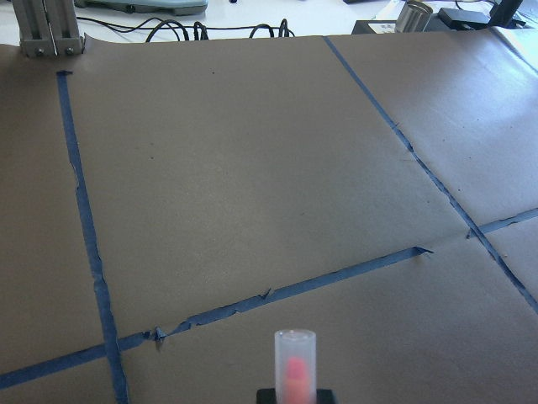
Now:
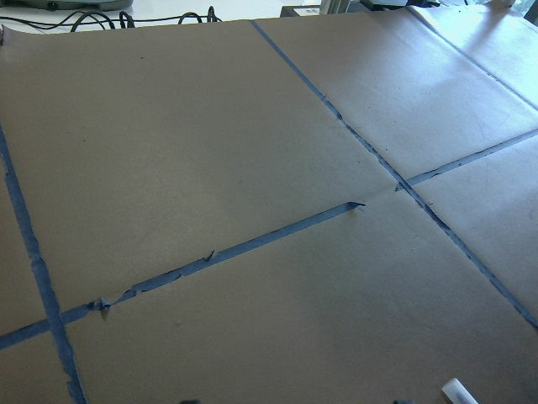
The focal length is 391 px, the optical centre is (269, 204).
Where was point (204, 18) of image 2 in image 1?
[276, 29]
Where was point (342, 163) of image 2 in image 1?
[410, 202]
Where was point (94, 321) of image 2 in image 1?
[148, 351]
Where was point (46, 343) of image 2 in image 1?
[102, 370]
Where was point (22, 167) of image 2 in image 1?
[92, 181]
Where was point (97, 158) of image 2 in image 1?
[163, 177]
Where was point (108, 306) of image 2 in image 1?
[163, 338]
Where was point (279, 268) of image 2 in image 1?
[336, 314]
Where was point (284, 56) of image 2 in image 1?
[356, 78]
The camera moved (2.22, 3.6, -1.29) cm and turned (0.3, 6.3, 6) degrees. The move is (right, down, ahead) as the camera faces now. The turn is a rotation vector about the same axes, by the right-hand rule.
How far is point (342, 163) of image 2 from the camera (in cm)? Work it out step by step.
Same point in image 1: (410, 202)
Lens distortion: small
Corrected for the turn = (410, 202) rotated by (-0.3, -6.3, -6) degrees = (362, 192)
Shift in y = 192 − 163 = 29 px
Pixels from centre = 192 − 204 = -12 px
Depth = (focal length × move down − pixels from centre × move ahead) / shift = (391 × 3.6 − (-12) × (-1.29)) / 29 = (1407.6 − 15.48) / 29 = 1392.12 / 29 = 48.0 cm
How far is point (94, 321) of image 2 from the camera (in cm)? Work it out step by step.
Same point in image 1: (148, 351)
Lens distortion: small
Corrected for the turn = (148, 351) rotated by (-0.3, -6.3, -6) degrees = (116, 374)
Shift in y = 374 − 321 = 53 px
Pixels from centre = 374 − 204 = 170 px
Depth = (focal length × move down − pixels from centre × move ahead) / shift = (391 × 3.6 − 170 × (-1.29)) / 53 = (1407.6 − (-219.3)) / 53 = 1626.9 / 53 = 30.7 cm
